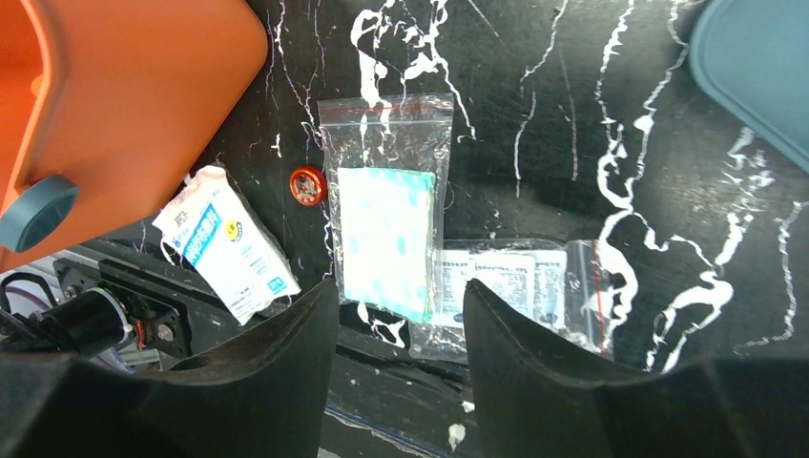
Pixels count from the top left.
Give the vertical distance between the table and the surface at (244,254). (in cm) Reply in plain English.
Relative to the table, the height of the surface at (244,254) is 2.3 centimeters.
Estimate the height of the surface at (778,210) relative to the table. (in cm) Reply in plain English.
Measured up from the table, the surface at (778,210) is at 0.0 centimeters.
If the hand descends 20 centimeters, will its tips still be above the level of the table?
No
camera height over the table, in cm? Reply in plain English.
The lens's height over the table is 21.9 centimeters.
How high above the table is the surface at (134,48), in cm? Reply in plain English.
The surface at (134,48) is 9.0 centimeters above the table.
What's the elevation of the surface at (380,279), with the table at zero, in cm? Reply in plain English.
Relative to the table, the height of the surface at (380,279) is 1.9 centimeters.
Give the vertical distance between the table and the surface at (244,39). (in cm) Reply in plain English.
Measured up from the table, the surface at (244,39) is at 2.2 centimeters.
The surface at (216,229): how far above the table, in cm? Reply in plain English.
Measured up from the table, the surface at (216,229) is at 2.3 centimeters.
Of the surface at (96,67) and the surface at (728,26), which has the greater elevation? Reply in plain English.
The one that's higher is the surface at (96,67).
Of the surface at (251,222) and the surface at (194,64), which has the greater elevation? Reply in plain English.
Of the surface at (251,222) and the surface at (194,64), the surface at (194,64) is higher.
